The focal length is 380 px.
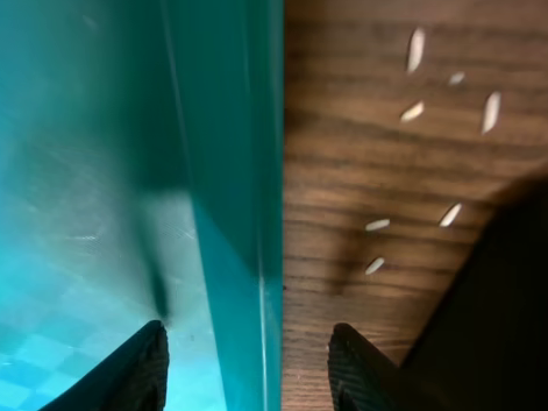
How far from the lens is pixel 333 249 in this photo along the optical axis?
95 millimetres

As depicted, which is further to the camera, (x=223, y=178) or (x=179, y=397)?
(x=179, y=397)

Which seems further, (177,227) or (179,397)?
(179,397)

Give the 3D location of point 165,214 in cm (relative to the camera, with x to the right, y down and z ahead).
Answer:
(-2.4, 0.2, 8.0)

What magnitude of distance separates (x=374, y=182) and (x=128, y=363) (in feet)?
0.205

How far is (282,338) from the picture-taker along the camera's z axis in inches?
4.49

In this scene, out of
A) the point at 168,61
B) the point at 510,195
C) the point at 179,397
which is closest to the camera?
the point at 168,61

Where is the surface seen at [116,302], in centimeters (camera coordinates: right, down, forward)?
(-4.0, 2.5, 9.3)

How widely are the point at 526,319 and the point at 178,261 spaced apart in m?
0.077

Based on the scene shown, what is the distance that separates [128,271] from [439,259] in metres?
0.079

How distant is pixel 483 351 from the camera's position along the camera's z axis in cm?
9.3

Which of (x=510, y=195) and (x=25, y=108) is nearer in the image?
(x=25, y=108)

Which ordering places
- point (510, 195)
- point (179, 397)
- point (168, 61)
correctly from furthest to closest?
point (179, 397) > point (510, 195) > point (168, 61)

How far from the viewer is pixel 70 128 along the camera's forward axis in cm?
6.7

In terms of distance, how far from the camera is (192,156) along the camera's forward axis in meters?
0.074

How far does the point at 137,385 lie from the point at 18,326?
47 mm

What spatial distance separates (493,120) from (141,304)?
0.299 ft

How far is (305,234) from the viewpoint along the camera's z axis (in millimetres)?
91

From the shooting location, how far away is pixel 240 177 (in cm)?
7.8

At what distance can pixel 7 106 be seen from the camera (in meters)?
0.063

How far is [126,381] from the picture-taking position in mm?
65

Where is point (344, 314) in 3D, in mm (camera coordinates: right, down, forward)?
(20, 32, 111)
